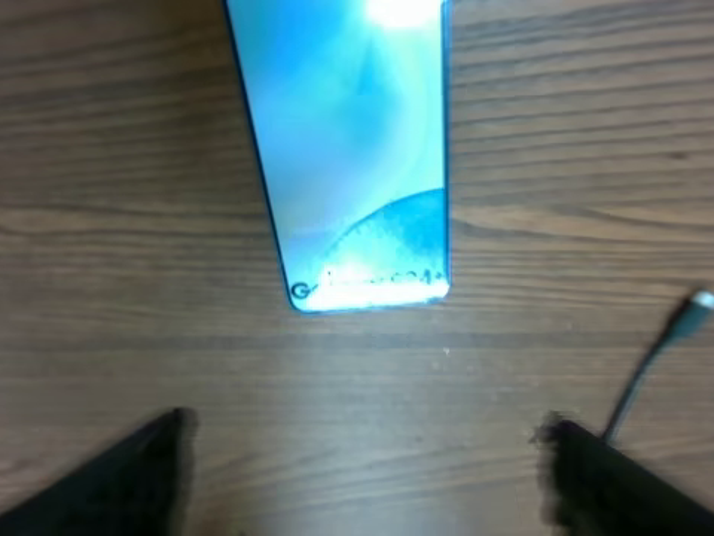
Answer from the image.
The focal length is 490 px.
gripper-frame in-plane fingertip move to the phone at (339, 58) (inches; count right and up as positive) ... (-0.4, 2.5)
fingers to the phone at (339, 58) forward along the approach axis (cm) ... 10.9
